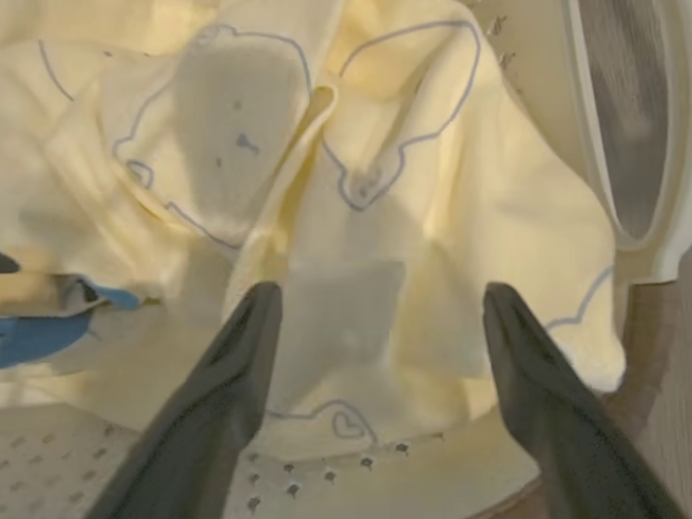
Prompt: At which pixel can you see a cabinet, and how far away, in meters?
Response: This photo doesn't show any cabinet.

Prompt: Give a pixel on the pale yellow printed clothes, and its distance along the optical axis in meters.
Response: (306, 131), 0.144 metres

